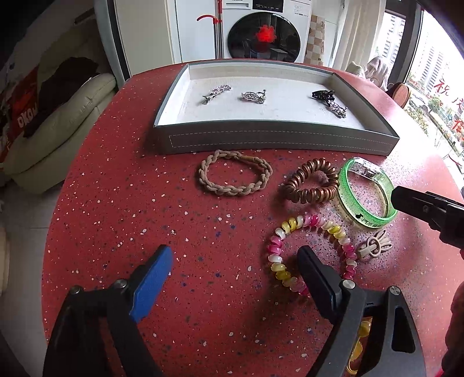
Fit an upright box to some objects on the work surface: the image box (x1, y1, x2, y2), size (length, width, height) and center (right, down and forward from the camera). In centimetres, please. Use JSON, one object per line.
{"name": "brown spiral hair tie", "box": [284, 158, 340, 204], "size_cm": [5.7, 3.8, 2.3], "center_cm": [6.8, -0.4, 13.6]}

